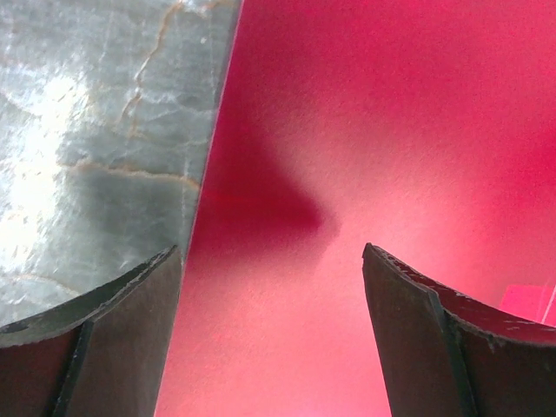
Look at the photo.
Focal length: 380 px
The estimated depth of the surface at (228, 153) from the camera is 14.9cm.
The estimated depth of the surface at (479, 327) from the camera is 7.3cm.
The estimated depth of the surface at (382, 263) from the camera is 12.5cm.
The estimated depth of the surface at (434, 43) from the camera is 16.6cm.
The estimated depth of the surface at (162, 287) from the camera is 12.3cm.
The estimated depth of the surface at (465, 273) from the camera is 21.0cm.
